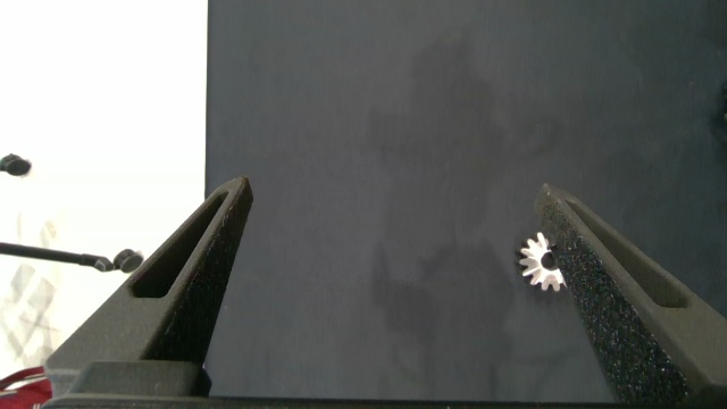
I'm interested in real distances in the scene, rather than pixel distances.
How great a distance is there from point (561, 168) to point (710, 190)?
0.120 m

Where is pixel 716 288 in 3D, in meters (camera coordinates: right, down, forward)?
(0.299, 0.071, 0.310)

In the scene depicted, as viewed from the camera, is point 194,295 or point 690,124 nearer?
point 194,295

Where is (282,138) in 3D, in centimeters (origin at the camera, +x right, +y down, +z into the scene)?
(-9.2, -7.6, 42.1)

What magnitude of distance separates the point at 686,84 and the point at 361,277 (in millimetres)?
352

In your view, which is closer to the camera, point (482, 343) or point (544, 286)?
point (544, 286)

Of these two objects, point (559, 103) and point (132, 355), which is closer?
point (132, 355)

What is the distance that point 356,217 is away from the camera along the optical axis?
1.287 feet

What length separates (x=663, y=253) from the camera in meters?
0.322

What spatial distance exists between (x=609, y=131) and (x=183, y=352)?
39.1cm

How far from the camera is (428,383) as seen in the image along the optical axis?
1.178ft

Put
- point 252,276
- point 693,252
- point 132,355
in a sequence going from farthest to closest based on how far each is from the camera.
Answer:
point 252,276, point 693,252, point 132,355

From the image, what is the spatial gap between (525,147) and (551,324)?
0.553 feet

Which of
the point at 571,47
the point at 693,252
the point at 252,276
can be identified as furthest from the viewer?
the point at 252,276

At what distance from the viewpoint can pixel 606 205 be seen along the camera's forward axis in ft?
1.105

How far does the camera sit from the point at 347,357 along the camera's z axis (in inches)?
14.99

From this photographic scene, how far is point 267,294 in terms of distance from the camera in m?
0.408

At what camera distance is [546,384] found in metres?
0.334

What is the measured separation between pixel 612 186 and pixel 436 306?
0.649ft

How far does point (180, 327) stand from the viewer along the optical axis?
0.244 ft

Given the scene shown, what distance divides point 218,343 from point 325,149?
25.1 centimetres

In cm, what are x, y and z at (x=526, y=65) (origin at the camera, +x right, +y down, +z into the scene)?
(16.3, -13.9, 36.6)

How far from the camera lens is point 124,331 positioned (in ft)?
0.222
